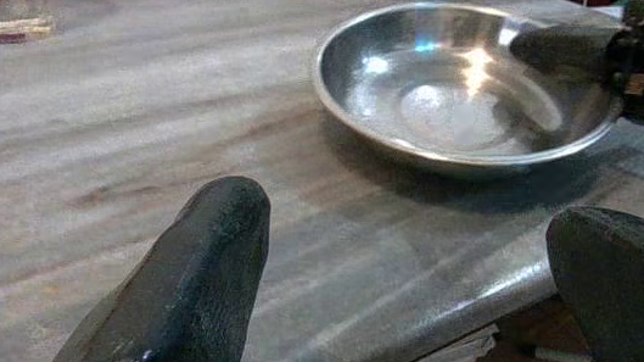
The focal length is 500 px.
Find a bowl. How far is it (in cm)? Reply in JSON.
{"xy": [426, 79], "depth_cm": 31.0}
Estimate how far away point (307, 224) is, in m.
0.20
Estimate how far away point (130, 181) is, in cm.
21.7
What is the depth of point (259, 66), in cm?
33.5
